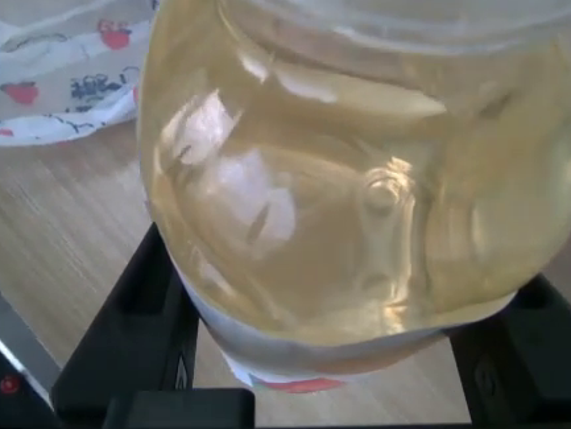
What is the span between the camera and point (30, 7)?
41.9cm

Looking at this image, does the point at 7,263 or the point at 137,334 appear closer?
the point at 137,334

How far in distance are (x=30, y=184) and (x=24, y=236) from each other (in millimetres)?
47

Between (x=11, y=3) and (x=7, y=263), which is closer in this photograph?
(x=7, y=263)

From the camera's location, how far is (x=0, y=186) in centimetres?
35.6

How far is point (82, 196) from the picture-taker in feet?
1.21

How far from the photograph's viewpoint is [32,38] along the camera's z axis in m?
0.41

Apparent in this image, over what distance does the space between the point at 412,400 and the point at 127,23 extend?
0.46 m

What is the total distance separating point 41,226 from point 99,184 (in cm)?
5.8

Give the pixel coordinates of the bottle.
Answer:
(367, 166)

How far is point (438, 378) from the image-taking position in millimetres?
380

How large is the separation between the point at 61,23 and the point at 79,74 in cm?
6.4

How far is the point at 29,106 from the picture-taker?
1.261 feet

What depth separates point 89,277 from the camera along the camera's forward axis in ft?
1.14

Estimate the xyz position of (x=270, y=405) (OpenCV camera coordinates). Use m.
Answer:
(-0.012, 0.148, 0.337)

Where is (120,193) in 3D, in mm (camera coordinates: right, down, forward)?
(-145, -19, 376)

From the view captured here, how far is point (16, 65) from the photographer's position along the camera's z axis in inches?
15.64

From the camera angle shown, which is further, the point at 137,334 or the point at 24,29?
the point at 24,29
